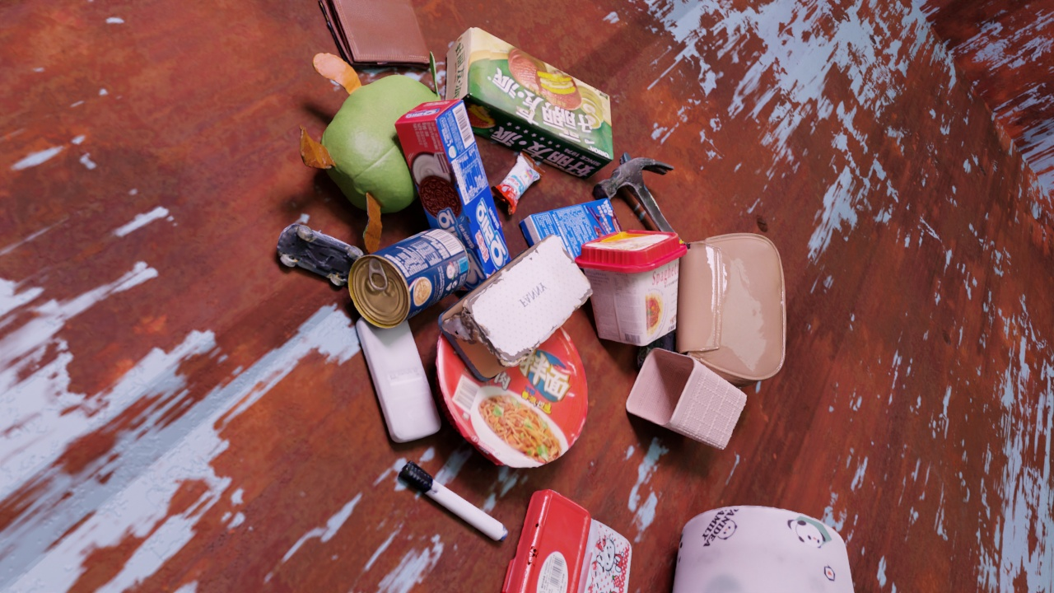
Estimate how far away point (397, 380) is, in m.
0.756
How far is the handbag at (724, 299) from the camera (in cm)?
102.0
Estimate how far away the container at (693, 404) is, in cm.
94.8
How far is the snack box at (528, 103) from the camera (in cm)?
101.1
